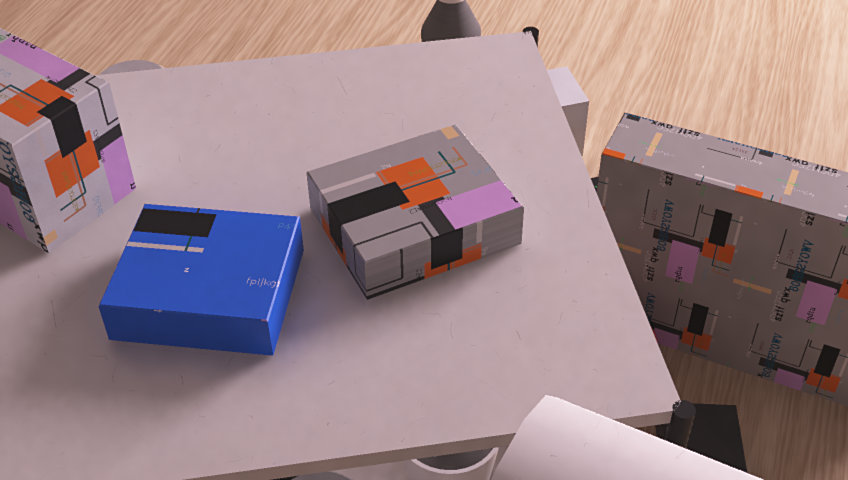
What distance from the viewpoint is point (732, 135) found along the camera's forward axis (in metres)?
1.157

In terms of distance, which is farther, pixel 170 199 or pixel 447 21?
pixel 447 21

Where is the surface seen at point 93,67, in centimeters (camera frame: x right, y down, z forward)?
(-36.9, -19.2, 125.2)

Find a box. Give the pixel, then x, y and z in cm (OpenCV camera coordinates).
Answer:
[204,279], at (-10.6, 1.9, 54.1)

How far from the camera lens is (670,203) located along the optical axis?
85.1cm

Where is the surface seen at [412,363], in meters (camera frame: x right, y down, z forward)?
(-0.005, 0.059, 0.536)

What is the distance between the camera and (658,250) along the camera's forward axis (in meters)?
0.888

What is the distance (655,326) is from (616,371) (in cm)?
42.7

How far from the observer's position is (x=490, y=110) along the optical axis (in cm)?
67.5

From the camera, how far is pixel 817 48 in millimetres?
1265

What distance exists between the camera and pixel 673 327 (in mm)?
937

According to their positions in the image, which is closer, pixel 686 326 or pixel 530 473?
pixel 530 473

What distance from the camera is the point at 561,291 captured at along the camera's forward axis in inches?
22.39

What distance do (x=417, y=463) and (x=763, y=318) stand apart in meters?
0.312

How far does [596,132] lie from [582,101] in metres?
0.083

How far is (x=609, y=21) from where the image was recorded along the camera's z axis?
1.307 metres

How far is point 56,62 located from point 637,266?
1.641 feet

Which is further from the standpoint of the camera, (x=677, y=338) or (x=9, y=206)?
(x=677, y=338)
